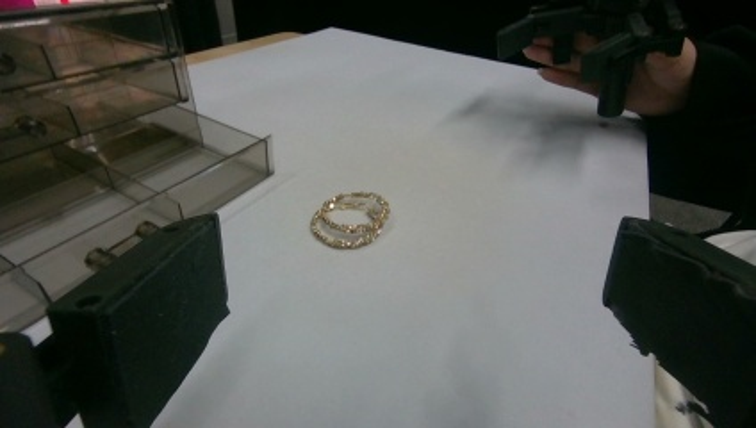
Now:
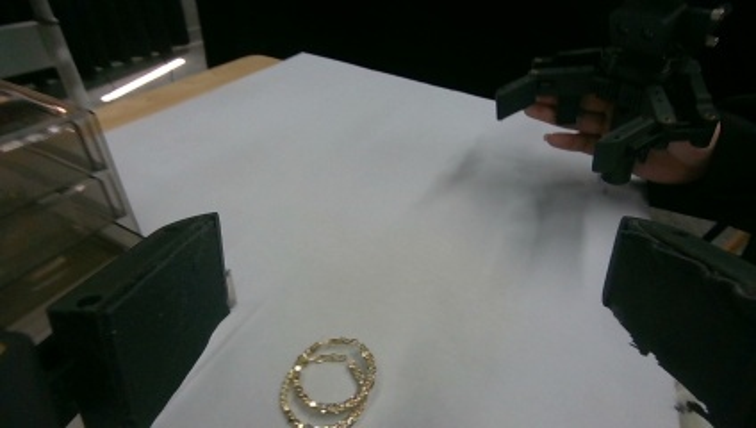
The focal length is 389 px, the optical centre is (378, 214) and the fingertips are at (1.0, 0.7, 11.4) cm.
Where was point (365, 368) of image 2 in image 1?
[381, 210]
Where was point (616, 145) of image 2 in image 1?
[598, 56]
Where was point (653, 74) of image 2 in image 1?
[632, 4]
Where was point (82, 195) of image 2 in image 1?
[158, 73]
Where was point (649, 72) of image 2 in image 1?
[629, 3]
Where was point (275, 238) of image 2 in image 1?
[308, 137]
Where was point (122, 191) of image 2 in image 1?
[187, 82]
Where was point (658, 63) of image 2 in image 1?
out of view
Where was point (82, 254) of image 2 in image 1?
[141, 136]
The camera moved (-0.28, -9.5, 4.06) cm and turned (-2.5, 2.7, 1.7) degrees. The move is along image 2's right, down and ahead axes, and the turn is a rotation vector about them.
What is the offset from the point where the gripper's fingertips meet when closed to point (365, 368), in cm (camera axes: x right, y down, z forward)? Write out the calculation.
Match in image 1: (381, 210)
Lens distortion: small
With the camera's turn undone = (381, 210) rotated by (2.5, -2.7, -1.7) degrees = (362, 193)
Shift in y = 193 - 368 = -175 px
Pixels from centre = 193 - 214 = -21 px
Depth = (focal length * move down - pixels from centre * move ahead) / shift = (389 * (-9.5) - (-21) * 4.06) / (-175) = (-3695.5 - (-85.26)) / (-175) = -3610.24 / (-175) = 20.6 cm
Right of the camera = (x - centre x) * depth / focal length = (365 - 378) * 20.6 / 389 = -0.7 cm
Down from the camera = (y - centre y) * depth / focal length = (368 - 214) * 20.6 / 389 = 8.2 cm
Offset = (right, down, depth) - fingertips = (-0.7, 8.2, 20.6) - (1.0, 0.7, 11.4) = (-1.7, 7.5, 9.2) cm
Would closing now pinch that exact spot? no
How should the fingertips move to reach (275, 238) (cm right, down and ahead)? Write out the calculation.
Match in image 1: (308, 137)
Lens distortion: small
With the camera's turn undone = (308, 137) rotated by (2.5, -2.7, -1.7) degrees = (286, 121)
Shift in y = 121 - 238 = -117 px
Pixels from centre = 121 - 214 = -93 px
Depth = (focal length * move down - pixels from centre * move ahead) / shift = (389 * (-9.5) - (-93) * 4.06) / (-117) = (-3695.5 - (-377.58)) / (-117) = -3317.92 / (-117) = 28.4 cm
Right of the camera = (x - centre x) * depth / focal length = (275 - 378) * 28.4 / 389 = -7.5 cm
Down from the camera = (y - centre y) * depth / focal length = (238 - 214) * 28.4 / 389 = 1.8 cm
Offset = (right, down, depth) - fingertips = (-7.5, 1.8, 28.4) - (1.0, 0.7, 11.4) = (-8.5, 1.1, 17.0) cm
Would closing now pinch that exact spot? no
